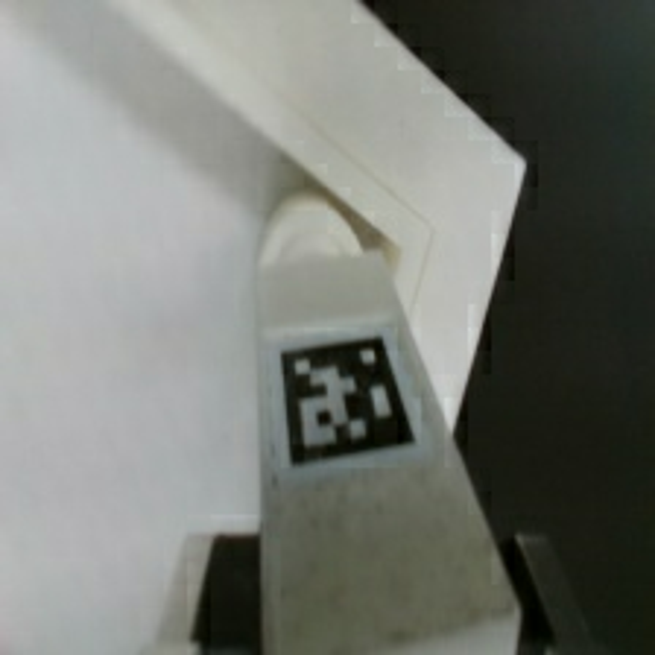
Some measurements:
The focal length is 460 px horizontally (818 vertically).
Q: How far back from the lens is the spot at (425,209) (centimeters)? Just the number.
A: 12.5
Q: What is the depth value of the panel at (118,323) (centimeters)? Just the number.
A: 14.5
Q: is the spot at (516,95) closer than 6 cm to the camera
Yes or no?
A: no
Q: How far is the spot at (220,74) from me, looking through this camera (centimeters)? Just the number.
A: 11.5
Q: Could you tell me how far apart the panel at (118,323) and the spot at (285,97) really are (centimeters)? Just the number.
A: 6.9
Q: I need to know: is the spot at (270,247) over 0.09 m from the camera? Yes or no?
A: yes
